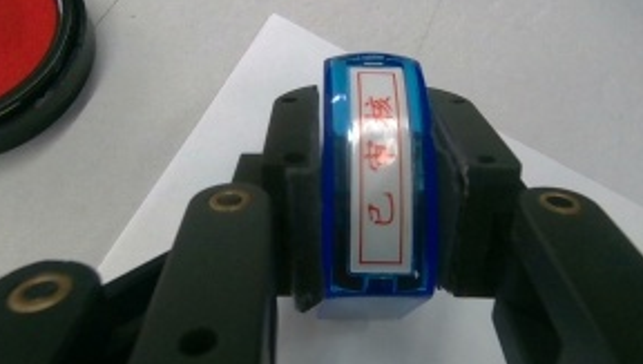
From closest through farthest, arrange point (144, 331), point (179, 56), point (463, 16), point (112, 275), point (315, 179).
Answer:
point (144, 331) → point (315, 179) → point (112, 275) → point (179, 56) → point (463, 16)

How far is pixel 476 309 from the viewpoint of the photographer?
0.437 ft

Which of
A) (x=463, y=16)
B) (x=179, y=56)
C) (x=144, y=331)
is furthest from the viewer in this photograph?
(x=463, y=16)

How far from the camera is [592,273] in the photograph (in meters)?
0.061

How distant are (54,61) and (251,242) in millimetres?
92

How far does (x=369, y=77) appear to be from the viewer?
9.6 cm

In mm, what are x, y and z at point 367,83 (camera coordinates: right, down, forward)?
(9, -19, 95)

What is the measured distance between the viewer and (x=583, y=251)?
0.065 m

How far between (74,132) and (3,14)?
36 millimetres

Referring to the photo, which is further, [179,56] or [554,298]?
[179,56]

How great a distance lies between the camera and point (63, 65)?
129mm

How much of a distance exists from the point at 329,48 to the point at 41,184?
9.2cm

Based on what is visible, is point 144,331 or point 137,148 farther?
point 137,148

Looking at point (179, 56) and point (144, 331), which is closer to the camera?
point (144, 331)

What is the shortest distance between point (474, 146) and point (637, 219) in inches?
3.98

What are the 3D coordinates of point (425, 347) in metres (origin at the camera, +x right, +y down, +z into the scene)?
(0.028, 0.044, 0.128)

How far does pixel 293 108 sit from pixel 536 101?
0.328 ft

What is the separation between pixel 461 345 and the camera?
0.424 feet

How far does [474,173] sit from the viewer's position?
0.079 m

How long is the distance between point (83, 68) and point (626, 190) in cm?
17.1

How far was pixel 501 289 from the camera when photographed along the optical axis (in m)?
0.084

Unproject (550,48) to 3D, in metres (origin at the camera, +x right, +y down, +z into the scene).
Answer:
(0.082, -0.048, 0.171)

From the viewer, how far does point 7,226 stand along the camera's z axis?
12.3 centimetres
